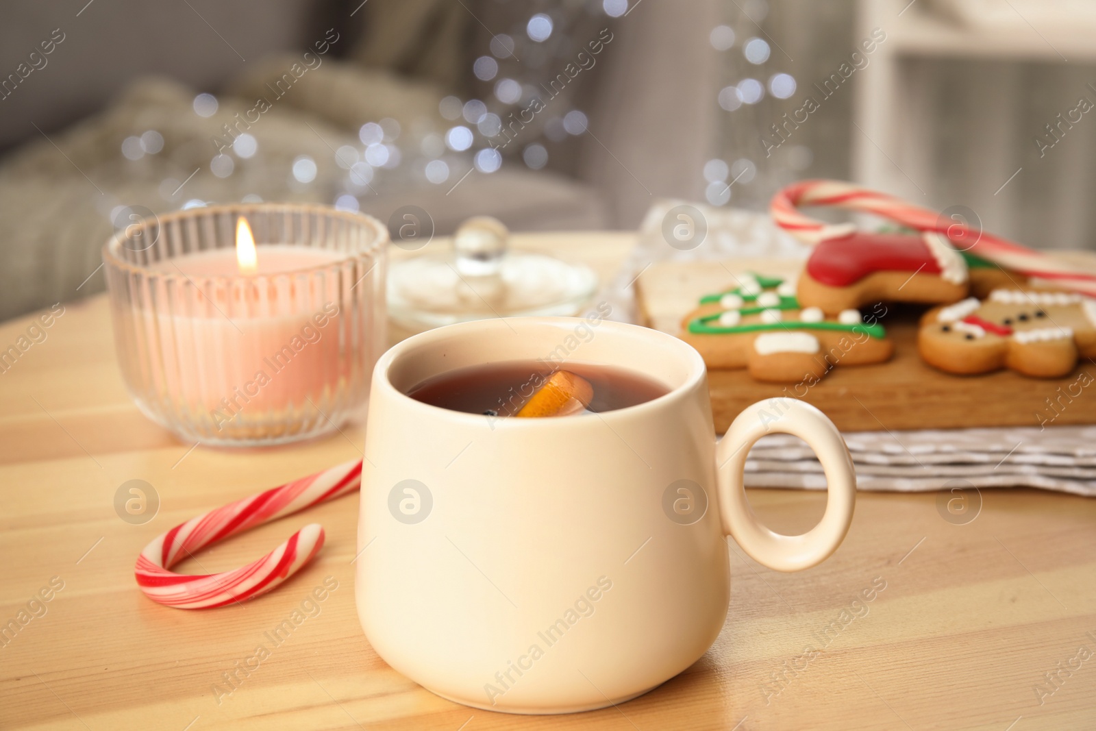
the ribbed glass jar at 248,320 width across (metres) ... 0.092
the white ceramic mug at 566,520 width across (metres) ... 0.096
camera-nearest of the gingerbread cookie at 778,332 and the orange slice in drink at 559,397 ... orange slice in drink
depth of the ribbed glass jar at 248,320 (metres) ... 0.479
